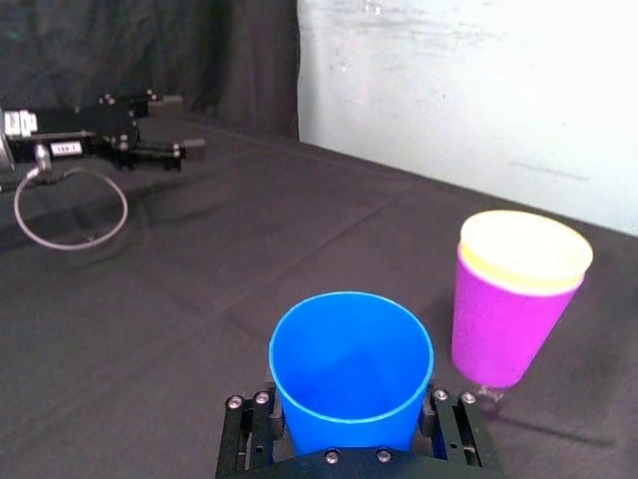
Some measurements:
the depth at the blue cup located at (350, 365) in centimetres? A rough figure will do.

18 centimeters

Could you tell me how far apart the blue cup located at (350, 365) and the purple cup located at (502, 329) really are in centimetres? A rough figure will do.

9 centimeters

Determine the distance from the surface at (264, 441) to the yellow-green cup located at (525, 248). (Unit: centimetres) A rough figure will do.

15 centimeters

